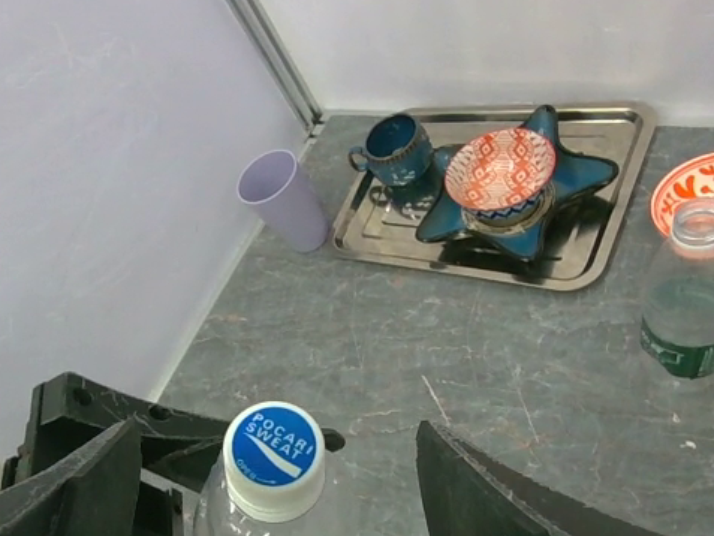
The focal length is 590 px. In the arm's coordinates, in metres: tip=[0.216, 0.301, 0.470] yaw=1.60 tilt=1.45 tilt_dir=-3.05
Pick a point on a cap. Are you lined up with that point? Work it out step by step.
Cap: pixel (274, 445)
Spot straight below the gripper: (321, 466)
Error right in the image ~ -0.012 m
Error up in the image ~ 0.007 m
Image right, in the arm's axes = (cos(yaw), sin(yaw)) = (cos(1.60), sin(1.60)) = (-0.029, 1.000)
Image up, in the arm's axes = (-sin(yaw), cos(yaw)) = (-1.000, -0.029)
Move = error right * image right + error up * image up = -0.012 * (-0.029, 1.000) + 0.007 * (-1.000, -0.029) = (-0.007, -0.012) m
Target = tip + move = (0.216, 0.301) + (-0.007, -0.012) = (0.209, 0.289) m
Length of the move = sqrt((-0.007)**2 + (-0.012)**2) = 0.014 m
Lined up (within 0.02 m)? 0.014 < 0.02, so yes
